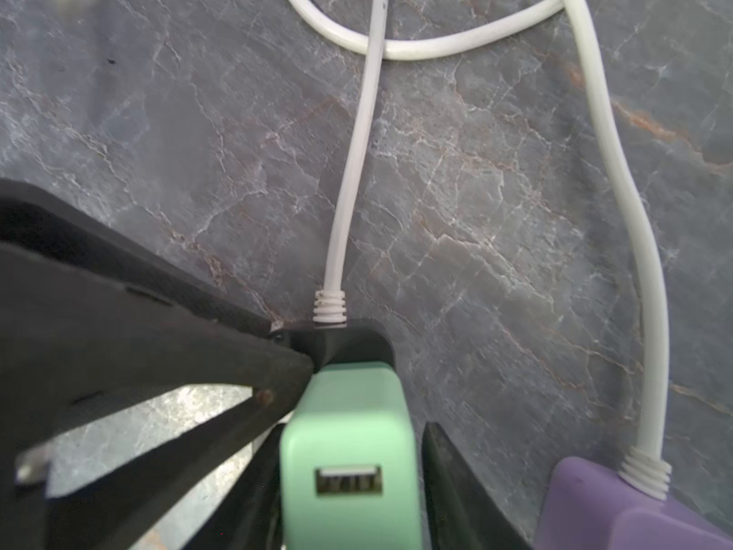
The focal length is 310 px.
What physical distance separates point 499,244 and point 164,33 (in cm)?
18.7

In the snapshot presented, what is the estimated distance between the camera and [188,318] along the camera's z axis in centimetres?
6.6

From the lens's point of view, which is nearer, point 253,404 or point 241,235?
point 253,404

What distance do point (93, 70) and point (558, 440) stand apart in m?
0.266

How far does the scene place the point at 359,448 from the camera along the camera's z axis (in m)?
0.057

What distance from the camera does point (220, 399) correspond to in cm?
13.3

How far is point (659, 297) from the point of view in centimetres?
12.3

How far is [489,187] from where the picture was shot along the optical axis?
14.0 centimetres

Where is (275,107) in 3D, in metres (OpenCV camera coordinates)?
(-0.043, -0.075, 0.143)

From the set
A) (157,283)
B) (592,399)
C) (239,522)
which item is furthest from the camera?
(592,399)

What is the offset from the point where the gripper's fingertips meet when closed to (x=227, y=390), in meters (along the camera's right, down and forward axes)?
(-0.056, -0.001, 0.038)

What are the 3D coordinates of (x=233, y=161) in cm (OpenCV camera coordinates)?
(-6.2, -5.0, 14.1)

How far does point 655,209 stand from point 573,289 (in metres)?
0.050

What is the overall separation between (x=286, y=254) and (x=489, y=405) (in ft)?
0.348

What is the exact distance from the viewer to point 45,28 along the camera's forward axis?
145 mm

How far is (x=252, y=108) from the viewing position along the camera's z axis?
0.142 m

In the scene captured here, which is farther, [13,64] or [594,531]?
[13,64]

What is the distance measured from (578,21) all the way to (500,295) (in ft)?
0.375

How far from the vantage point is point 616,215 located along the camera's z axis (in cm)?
13.9

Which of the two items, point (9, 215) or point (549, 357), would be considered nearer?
point (9, 215)

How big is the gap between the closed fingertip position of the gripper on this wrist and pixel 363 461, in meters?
0.042

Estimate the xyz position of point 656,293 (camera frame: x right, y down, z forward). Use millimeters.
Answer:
(111, 6, 123)

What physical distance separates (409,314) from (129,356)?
103 mm

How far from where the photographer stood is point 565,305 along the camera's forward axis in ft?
0.448

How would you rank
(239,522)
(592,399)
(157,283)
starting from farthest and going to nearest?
(592,399)
(157,283)
(239,522)

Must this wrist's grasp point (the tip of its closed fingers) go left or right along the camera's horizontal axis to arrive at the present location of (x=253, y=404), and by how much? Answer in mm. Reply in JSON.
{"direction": "left", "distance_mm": 28}

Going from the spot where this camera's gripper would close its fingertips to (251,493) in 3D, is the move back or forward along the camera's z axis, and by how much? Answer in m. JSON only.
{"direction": "back", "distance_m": 0.028}
